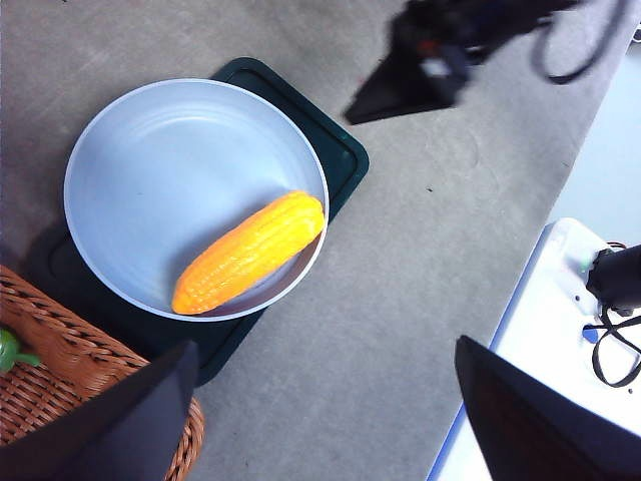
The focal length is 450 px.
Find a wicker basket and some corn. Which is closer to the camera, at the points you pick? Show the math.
Wicker basket: pixel (49, 351), depth ~ 29.9 cm
Corn: pixel (249, 252), depth ~ 34.7 cm
Compare the depths: 29.9 < 34.7
Closer to the camera: wicker basket
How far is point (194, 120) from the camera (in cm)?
40.8
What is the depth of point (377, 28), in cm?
50.4
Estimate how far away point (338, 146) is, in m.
0.446
